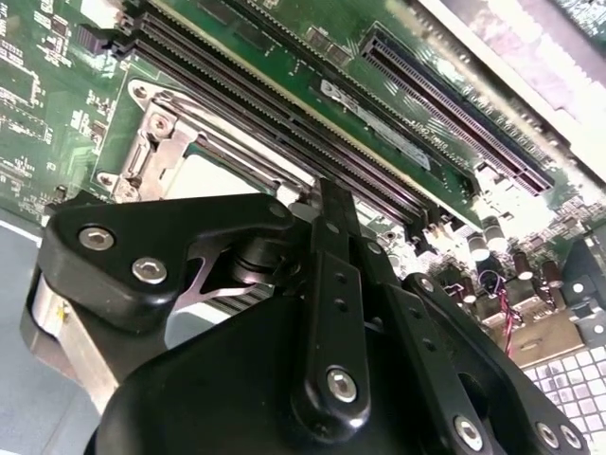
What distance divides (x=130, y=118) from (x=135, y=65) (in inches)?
0.93

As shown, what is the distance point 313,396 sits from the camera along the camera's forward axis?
0.059m

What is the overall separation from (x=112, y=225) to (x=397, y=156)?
0.284 feet

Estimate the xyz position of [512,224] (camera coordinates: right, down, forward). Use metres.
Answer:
(0.095, -0.001, 0.167)

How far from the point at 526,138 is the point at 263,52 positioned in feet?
0.333

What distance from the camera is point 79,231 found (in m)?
0.072

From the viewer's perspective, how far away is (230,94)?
14.1 centimetres

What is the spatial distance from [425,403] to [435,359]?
12mm

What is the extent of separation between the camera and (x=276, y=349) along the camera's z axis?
7.2 cm

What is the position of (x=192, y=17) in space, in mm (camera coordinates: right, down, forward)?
(-28, -54, 97)

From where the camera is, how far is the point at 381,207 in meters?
0.165

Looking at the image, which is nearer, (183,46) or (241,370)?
(241,370)

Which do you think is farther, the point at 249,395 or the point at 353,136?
the point at 353,136

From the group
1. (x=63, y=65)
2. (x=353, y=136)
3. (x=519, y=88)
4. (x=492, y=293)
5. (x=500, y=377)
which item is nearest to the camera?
(x=519, y=88)

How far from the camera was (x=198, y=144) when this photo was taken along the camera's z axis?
0.154 meters

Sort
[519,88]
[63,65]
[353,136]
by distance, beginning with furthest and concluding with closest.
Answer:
[63,65], [353,136], [519,88]

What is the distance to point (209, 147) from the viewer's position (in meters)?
0.155

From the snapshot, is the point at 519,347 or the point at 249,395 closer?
the point at 249,395

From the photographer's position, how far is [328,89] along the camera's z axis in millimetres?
120

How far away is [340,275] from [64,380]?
165 mm

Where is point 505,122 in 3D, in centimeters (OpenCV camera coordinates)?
(7.4, -3.7, 13.6)

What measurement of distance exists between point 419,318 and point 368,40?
84 mm

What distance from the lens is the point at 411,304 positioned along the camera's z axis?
0.305ft
